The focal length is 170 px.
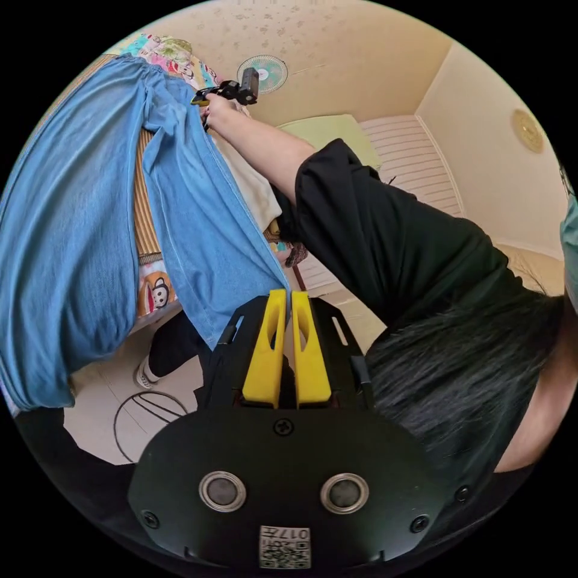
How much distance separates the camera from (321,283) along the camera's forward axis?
2684 mm

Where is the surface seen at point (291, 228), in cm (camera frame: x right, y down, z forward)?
(-0.7, -28.4, 69.5)

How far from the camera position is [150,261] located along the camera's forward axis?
0.677 ft

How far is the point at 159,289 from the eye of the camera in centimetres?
23.6

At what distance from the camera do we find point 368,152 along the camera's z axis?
4.768ft

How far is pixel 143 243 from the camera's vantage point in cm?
18.4

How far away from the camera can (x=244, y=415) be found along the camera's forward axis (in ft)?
0.160

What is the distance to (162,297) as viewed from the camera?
24.5cm

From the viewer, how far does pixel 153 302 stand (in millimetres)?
229

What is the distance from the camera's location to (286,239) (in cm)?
76.9
